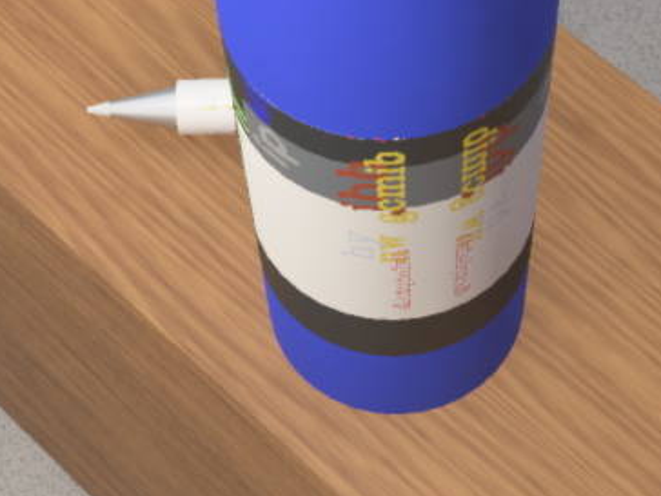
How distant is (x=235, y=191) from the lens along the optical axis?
0.550 metres

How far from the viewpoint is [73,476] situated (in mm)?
904

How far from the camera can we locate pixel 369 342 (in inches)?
18.54

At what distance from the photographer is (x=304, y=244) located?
17.18 inches

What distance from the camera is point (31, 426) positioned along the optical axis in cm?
89.0

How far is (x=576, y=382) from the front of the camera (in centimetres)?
51.5

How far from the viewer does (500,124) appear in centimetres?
39.1
